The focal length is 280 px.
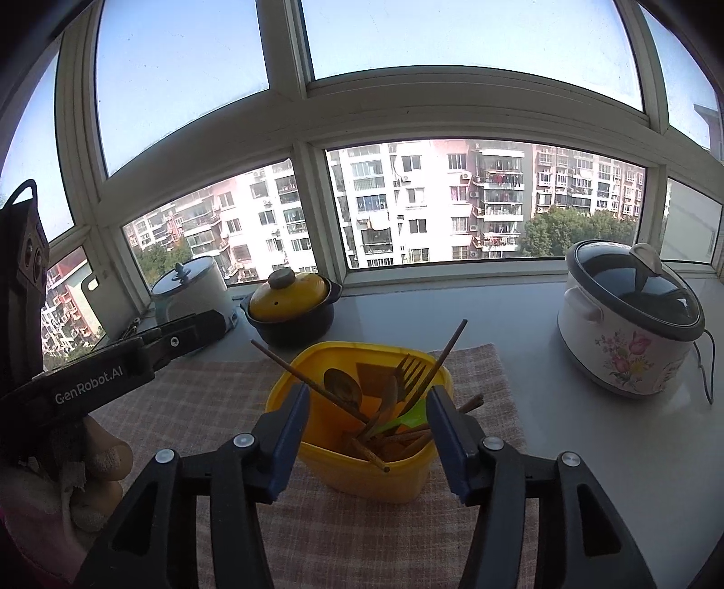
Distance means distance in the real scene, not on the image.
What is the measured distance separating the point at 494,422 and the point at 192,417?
457mm

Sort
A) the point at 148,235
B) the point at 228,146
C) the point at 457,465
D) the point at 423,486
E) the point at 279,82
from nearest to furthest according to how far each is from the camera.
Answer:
the point at 457,465 < the point at 423,486 < the point at 279,82 < the point at 228,146 < the point at 148,235

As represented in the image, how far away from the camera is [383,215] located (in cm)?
56.7

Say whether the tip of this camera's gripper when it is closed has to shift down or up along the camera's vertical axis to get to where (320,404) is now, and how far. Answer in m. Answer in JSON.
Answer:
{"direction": "down", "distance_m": 0.056}

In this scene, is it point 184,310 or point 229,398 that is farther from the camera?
point 184,310

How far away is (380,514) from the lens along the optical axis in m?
0.241

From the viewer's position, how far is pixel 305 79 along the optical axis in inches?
14.97

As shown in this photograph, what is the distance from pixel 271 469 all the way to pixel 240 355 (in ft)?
1.562

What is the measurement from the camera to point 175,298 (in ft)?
1.470

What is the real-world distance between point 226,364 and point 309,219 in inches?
13.10

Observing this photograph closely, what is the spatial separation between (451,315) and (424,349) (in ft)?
0.350

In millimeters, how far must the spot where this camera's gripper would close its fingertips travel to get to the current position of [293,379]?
139

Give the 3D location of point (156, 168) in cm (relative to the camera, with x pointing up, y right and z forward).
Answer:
(34.7, -49.2, 44.9)

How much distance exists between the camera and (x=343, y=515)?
24.4 centimetres

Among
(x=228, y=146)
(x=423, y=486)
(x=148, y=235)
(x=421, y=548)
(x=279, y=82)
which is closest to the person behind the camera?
(x=421, y=548)

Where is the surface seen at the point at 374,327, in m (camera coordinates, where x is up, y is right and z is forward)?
(-0.021, 0.017, 0.510)

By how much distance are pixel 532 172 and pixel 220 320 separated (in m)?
0.628

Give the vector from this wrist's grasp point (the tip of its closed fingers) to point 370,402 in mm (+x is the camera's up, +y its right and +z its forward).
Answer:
(-60, 5, 170)

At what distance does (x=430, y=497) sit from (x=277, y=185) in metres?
0.616

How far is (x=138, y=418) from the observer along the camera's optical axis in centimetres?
37.5

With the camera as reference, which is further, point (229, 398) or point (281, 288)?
point (281, 288)

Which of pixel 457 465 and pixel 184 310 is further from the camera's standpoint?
pixel 184 310

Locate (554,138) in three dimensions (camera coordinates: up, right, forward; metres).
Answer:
(0.360, 0.385, 0.381)

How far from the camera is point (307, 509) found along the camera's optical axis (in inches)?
9.94

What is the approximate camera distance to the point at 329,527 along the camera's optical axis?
23.4cm

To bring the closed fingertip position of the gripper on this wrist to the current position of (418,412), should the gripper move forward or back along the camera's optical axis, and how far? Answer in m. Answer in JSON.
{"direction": "forward", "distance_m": 0.091}

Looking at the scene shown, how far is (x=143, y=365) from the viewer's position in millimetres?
82
